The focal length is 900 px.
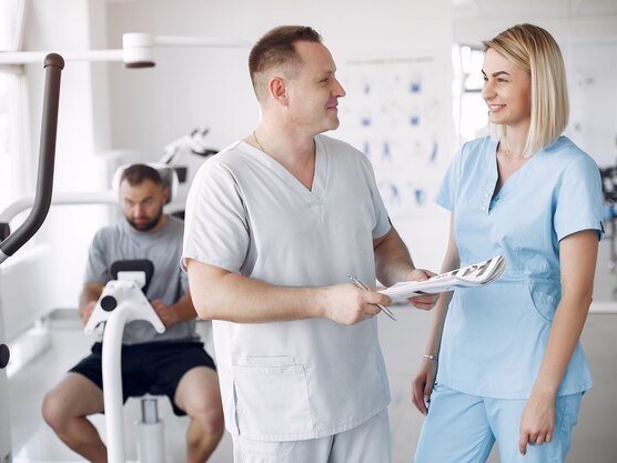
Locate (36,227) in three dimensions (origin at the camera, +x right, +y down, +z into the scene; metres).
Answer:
(-0.54, -0.01, 1.79)

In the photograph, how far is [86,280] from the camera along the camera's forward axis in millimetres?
3227

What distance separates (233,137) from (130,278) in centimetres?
380

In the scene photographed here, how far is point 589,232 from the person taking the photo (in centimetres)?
176

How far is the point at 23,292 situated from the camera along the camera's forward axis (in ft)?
18.2

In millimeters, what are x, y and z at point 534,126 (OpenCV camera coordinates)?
(453, -212, 1811)

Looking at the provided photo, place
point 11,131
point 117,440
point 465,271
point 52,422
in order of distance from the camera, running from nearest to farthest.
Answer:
point 465,271, point 117,440, point 52,422, point 11,131

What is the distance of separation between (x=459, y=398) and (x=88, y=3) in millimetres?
4745

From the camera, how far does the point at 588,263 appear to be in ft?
5.75

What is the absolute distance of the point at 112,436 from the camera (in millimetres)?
2387

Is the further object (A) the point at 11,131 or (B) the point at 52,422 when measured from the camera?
(A) the point at 11,131

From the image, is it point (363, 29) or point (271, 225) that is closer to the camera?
point (271, 225)

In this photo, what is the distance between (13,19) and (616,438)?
4.35m

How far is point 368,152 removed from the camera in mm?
6570

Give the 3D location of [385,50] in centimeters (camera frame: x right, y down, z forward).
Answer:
(55, -129, 644)

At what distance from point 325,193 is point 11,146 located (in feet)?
14.8

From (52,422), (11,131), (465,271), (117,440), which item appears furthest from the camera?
(11,131)

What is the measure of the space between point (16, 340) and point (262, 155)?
401 cm

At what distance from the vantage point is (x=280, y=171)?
6.00 ft

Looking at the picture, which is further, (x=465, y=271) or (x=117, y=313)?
(x=117, y=313)

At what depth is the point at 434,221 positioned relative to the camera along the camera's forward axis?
261 inches

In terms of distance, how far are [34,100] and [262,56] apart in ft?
14.7

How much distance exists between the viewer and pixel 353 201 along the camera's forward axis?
74.4 inches
